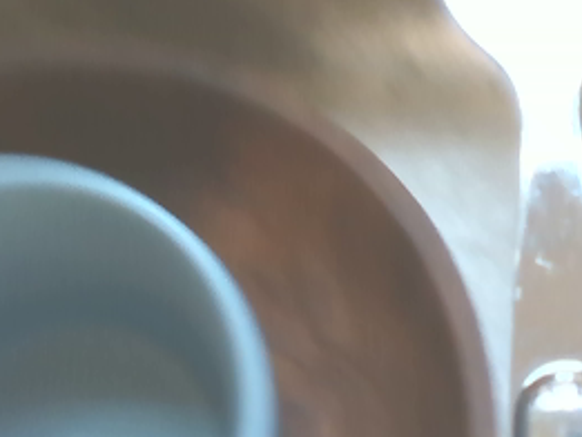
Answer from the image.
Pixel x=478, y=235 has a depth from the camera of 34.0 centimetres.
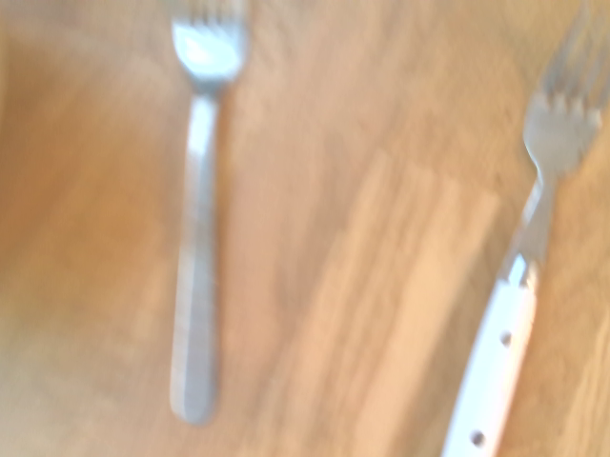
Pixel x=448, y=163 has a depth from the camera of 23.3 centimetres.
